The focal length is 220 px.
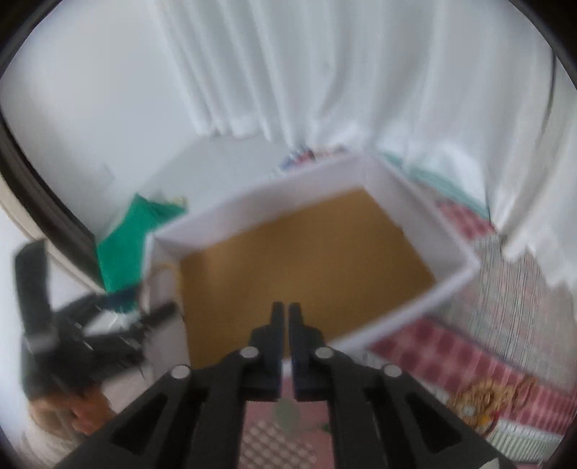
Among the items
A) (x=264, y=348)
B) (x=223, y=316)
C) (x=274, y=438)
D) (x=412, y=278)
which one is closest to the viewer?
(x=264, y=348)

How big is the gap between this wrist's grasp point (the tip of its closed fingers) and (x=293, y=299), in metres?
0.227

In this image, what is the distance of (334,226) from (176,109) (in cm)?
82.7

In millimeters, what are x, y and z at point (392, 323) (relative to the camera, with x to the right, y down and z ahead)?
(116, 80, 208)

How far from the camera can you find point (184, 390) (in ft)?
0.189

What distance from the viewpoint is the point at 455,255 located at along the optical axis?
0.786ft

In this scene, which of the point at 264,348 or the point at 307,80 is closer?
the point at 264,348

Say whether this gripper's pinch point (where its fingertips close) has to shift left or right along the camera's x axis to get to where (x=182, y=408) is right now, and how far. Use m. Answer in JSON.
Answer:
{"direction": "left", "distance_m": 0.035}

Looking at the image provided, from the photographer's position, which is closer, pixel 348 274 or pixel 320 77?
pixel 348 274

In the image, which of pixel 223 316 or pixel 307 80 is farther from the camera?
pixel 307 80

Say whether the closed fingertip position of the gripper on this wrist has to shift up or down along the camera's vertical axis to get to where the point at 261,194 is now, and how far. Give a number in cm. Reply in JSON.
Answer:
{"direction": "up", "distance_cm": 13.6}

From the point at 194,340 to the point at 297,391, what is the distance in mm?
339

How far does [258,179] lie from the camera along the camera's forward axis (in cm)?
57.8

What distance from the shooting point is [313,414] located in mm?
244

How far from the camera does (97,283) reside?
1.881 ft

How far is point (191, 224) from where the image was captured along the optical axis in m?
0.391

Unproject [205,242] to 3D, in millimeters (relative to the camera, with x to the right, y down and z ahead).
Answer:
(-166, -13, 441)

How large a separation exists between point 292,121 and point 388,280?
1.605 feet

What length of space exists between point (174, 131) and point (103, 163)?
333 mm

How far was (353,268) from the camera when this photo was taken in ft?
1.179

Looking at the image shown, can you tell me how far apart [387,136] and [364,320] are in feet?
1.391

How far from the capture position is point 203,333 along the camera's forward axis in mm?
348

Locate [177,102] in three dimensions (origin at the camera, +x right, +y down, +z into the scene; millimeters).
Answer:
(-447, -613, 696)

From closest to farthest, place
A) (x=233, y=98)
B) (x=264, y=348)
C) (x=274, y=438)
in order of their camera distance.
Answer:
(x=264, y=348)
(x=274, y=438)
(x=233, y=98)

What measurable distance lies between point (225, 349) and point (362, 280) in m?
0.252

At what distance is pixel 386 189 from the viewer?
1.215 ft

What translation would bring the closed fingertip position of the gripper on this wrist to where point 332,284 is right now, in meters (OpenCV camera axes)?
(0.076, 0.021, 0.223)
